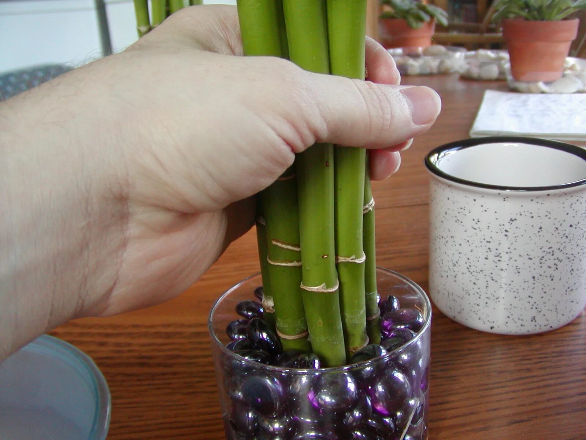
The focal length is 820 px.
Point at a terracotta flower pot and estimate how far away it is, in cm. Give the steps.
Pixel: (538, 47)
Edges: (510, 58), (577, 33)
Size in pixels = √((577 - 510)² + (58 - 33)²) = 72 px
Real size ≈ 8.8 cm
Distance from the camera = focal length · real size / size in pixels = 820 · 8.8 / 72 = 100.2 cm
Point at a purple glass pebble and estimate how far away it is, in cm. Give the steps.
Pixel: (389, 393)
Edges: (375, 410), (405, 375)
Size in pixels = √((405 - 375)² + (410 - 375)²) = 46 px
Real size ≈ 1.9 cm
Distance from the camera = focal length · real size / size in pixels = 820 · 1.9 / 46 = 33.9 cm
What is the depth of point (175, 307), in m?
0.529
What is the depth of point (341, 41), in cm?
32.5
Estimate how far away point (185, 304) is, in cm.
53.4
